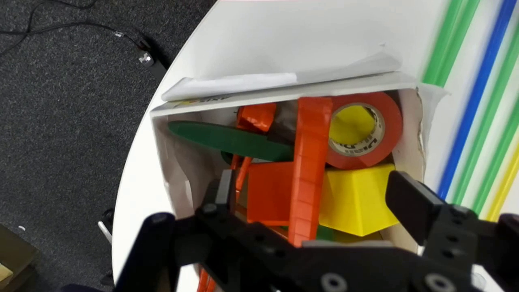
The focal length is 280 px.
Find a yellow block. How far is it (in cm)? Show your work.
Location: (355, 213)
Endpoints: (355, 169), (359, 235)
Size in pixels = sqrt((359 - 355)**2 + (235 - 169)**2) = 66 px
True size ~ 5.0 cm
Depth = focal length * true size / size in pixels = 280 * 5.0 / 66 = 21.2 cm
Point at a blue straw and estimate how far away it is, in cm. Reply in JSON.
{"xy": [483, 69], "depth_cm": 24.6}
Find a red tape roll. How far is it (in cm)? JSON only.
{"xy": [355, 156], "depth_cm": 21.6}
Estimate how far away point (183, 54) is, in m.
0.269
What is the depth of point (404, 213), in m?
0.142
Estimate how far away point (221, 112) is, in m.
0.282
